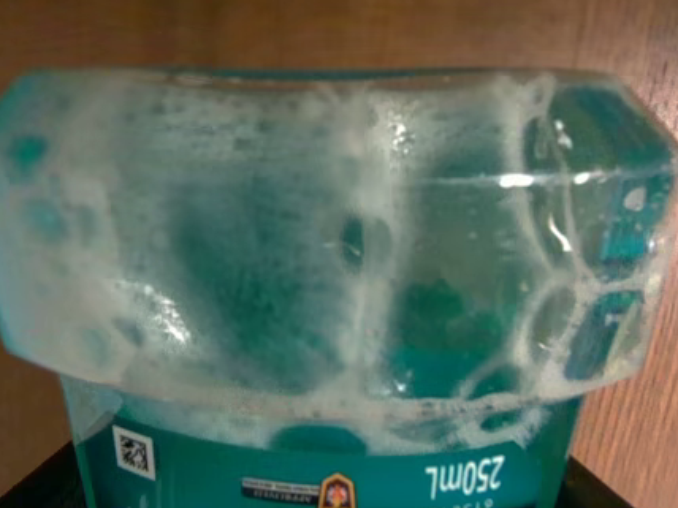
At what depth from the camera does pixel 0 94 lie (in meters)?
0.124

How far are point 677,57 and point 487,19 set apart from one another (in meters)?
0.051

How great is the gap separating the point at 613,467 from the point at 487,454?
0.123m

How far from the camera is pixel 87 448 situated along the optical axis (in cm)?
6.9

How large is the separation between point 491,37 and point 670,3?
47mm

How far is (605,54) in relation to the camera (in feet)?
0.446

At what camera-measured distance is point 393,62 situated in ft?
0.430

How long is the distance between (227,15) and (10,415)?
12.5 cm

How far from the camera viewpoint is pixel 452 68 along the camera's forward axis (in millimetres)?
130

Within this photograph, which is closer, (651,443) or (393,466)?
(393,466)

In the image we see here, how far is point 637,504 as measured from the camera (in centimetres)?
16.3

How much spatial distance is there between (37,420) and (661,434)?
0.603ft

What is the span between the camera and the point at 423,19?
0.427 ft

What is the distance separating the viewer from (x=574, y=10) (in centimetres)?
13.3

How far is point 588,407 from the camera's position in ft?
0.507

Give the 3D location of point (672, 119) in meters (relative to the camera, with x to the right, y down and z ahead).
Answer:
(0.088, -0.036, 0.141)

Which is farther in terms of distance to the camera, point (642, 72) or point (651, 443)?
point (651, 443)

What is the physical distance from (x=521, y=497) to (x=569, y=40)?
115 mm

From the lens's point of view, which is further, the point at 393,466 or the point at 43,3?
the point at 43,3

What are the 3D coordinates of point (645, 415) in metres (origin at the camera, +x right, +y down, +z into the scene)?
(0.091, 0.048, 0.157)

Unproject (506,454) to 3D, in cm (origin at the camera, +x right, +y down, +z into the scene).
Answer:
(2.1, 2.5, 6.4)

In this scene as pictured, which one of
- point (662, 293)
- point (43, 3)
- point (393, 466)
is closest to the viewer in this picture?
point (393, 466)

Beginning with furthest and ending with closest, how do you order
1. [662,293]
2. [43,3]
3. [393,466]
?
[662,293], [43,3], [393,466]
